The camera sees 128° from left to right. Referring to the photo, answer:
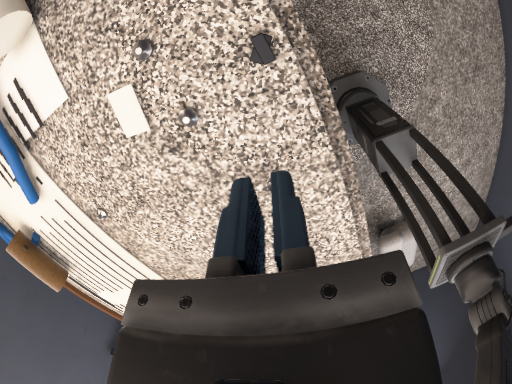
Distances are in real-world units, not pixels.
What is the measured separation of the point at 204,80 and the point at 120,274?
674 mm

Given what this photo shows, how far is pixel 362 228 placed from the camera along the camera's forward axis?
1.691ft

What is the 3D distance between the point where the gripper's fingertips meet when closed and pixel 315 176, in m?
0.264

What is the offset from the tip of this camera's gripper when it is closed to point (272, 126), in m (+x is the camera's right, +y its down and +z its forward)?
(0.017, -0.099, 0.190)

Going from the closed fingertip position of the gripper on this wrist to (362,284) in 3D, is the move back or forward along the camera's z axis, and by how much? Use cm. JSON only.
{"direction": "back", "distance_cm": 7.6}

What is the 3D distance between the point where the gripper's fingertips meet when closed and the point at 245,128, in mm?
217

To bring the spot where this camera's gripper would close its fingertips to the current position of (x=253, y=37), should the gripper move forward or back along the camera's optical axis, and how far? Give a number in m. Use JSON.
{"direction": "forward", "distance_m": 0.099}

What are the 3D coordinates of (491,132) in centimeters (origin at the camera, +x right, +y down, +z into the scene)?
(173.4, -43.8, 99.9)

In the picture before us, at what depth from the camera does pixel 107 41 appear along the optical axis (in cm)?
22.7

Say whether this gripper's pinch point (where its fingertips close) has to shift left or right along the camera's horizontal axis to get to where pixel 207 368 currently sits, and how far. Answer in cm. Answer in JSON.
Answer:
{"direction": "left", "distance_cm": 1.9}

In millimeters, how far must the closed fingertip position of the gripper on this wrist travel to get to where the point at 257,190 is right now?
268

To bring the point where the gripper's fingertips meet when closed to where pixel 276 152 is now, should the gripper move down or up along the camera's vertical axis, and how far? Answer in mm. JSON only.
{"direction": "up", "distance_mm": 66}

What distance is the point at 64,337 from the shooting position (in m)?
0.987

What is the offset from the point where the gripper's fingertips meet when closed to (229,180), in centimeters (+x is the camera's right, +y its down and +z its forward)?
(-5.2, -2.4, 25.5)

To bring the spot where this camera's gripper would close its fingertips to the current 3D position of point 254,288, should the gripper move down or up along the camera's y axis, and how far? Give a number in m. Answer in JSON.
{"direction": "down", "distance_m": 0.024}

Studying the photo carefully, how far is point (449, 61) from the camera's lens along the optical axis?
78.6cm

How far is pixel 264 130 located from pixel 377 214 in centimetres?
152.9

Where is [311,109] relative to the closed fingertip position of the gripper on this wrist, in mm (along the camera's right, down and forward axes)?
(71, -120, 170)

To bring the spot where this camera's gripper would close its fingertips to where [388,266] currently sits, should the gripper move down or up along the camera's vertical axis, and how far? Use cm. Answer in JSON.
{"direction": "down", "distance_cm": 1.7}

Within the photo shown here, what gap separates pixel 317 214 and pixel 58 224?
69.6 cm
